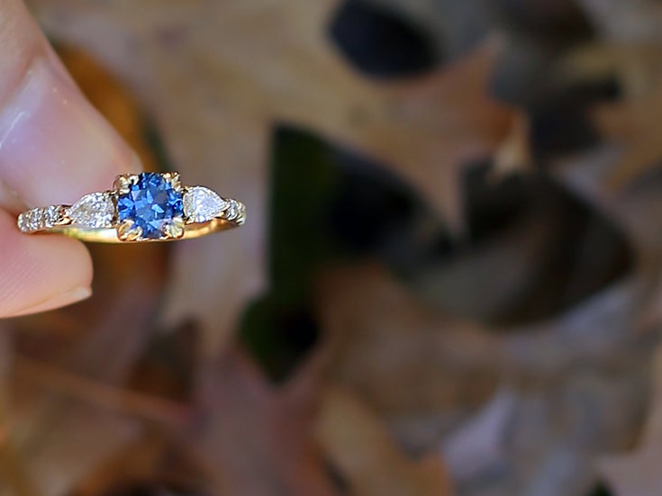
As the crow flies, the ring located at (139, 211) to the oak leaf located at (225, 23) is 50 mm.
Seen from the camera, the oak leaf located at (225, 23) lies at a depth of 182 mm.
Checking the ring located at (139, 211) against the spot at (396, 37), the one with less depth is the ring located at (139, 211).
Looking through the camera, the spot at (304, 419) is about 175 mm away.
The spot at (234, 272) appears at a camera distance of 172 mm.
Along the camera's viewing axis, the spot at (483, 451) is 179 mm out.
